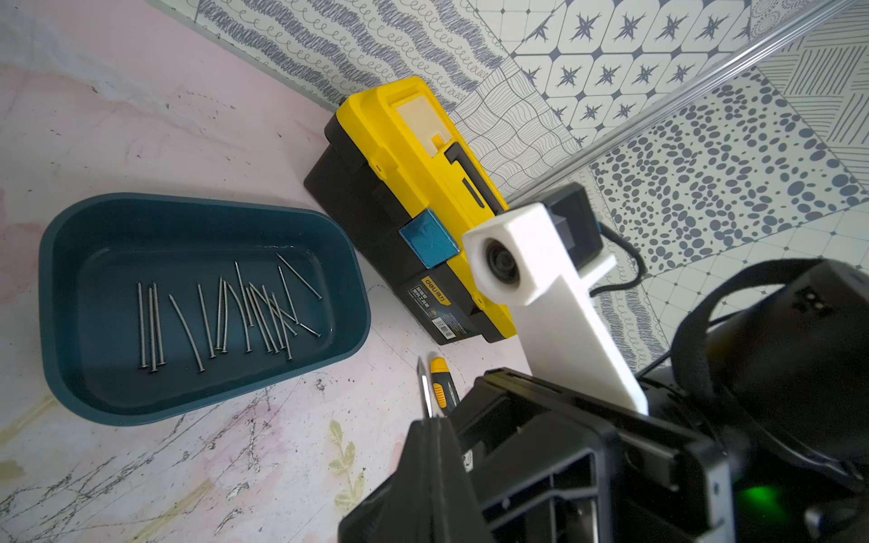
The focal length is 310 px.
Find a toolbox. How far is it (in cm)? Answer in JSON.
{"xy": [399, 179], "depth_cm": 35.8}
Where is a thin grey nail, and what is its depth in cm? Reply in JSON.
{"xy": [170, 295], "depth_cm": 28.3}
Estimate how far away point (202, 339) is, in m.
0.290
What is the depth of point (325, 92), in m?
0.555
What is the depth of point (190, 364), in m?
0.277
